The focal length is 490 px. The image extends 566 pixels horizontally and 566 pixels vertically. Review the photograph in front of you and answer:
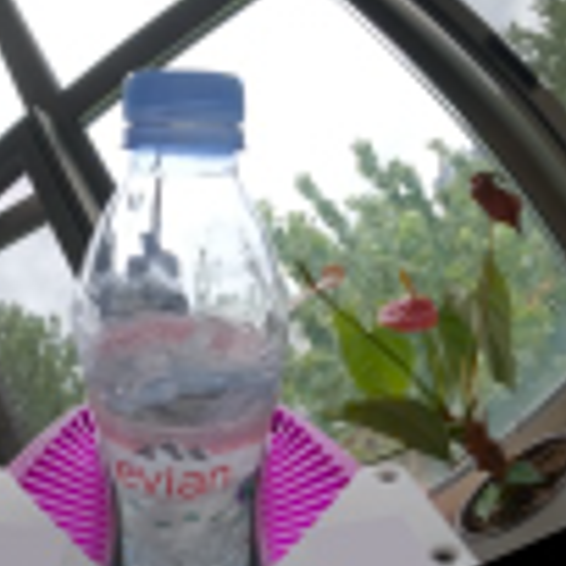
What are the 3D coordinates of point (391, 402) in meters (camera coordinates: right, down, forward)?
(0.101, 0.109, 0.425)

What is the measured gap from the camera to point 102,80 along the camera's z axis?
0.958 meters

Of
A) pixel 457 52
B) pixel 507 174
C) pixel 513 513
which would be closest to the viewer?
pixel 513 513

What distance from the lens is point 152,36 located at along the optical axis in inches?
37.15

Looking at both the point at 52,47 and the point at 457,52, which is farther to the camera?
the point at 52,47

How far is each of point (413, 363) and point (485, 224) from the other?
0.386 m

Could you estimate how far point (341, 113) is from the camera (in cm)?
88.3

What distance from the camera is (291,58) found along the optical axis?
91.0 centimetres

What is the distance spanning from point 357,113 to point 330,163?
115 millimetres

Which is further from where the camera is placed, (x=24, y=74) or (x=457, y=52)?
(x=24, y=74)

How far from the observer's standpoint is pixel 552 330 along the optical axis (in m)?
0.786

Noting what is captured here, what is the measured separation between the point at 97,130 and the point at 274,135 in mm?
405

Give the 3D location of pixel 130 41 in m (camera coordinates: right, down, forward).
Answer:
(-0.327, -0.538, 0.950)

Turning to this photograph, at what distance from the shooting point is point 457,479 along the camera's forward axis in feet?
2.384

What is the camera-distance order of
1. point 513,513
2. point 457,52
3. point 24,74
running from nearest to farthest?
point 513,513 < point 457,52 < point 24,74

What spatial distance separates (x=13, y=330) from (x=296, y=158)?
2.259ft

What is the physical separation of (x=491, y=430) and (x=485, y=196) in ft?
1.616

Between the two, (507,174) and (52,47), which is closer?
(507,174)

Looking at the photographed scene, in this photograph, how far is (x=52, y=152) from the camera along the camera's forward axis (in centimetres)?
84.6

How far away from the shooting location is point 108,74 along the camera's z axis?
3.143 ft

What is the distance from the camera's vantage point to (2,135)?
0.865 metres

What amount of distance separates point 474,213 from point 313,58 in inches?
17.24

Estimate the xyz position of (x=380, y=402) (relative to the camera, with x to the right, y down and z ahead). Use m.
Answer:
(0.091, 0.109, 0.430)
